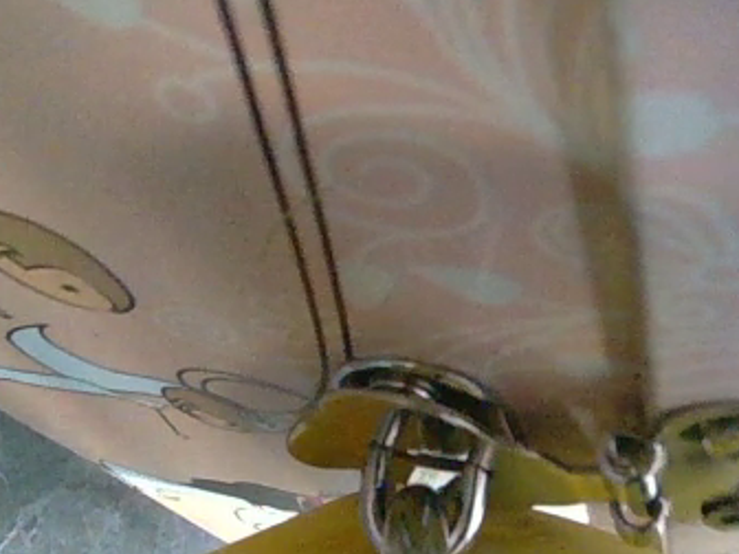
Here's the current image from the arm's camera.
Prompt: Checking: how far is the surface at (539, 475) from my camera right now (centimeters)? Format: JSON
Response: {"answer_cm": 7.6}

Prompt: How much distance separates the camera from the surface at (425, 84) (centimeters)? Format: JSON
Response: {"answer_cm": 4.3}

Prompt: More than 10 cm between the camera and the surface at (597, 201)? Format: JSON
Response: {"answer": false}

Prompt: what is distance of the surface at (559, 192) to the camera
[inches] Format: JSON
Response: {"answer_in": 1.9}

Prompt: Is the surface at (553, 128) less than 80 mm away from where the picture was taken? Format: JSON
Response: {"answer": true}

